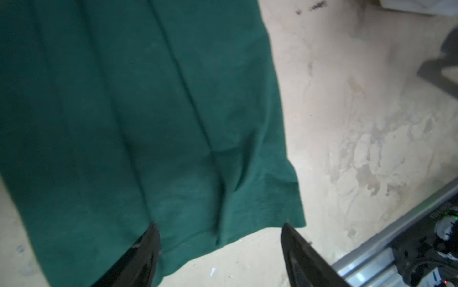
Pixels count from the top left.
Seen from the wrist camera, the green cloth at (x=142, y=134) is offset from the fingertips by 7 cm left.
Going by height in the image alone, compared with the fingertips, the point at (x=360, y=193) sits higher.
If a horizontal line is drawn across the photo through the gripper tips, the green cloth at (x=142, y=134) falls above it.
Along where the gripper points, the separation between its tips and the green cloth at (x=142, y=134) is 8 cm.
